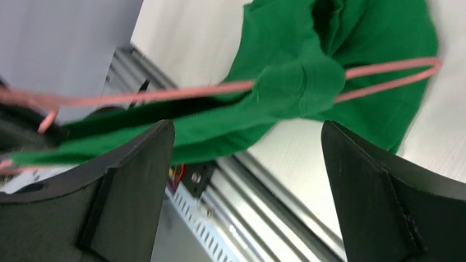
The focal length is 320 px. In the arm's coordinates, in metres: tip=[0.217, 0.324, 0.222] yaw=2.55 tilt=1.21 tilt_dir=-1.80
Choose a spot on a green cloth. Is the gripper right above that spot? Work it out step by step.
Green cloth: at (335, 7)
Spot straight below the gripper: (399, 138)
Error right in the image ≈ -0.045 m
Error up in the image ≈ 0.136 m
Image right, in the arm's axes = (cos(yaw), sin(yaw)) = (cos(2.55), sin(2.55)) = (-0.830, 0.558)
Image up, in the arm's axes = (-sin(yaw), cos(yaw)) = (-0.558, -0.830)
Move = error right × image right + error up × image up = -0.045 × (-0.830, 0.558) + 0.136 × (-0.558, -0.830) = (-0.039, -0.138) m
Goal = tip + move = (0.217, 0.324) + (-0.039, -0.138) = (0.178, 0.186) m
Length of the move = √((-0.039)² + (-0.138)²) = 0.143 m
Lined up (within 0.02 m)? 0.143 ≥ 0.02, so no
